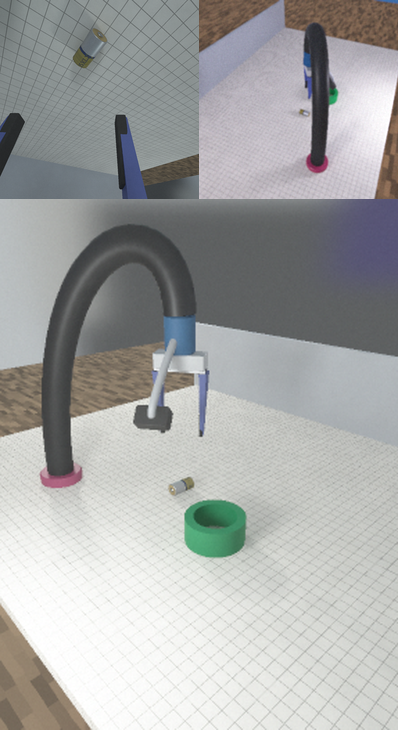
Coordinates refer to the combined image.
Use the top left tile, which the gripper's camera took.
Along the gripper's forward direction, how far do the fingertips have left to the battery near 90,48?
4.4 inches in the pointing direction.
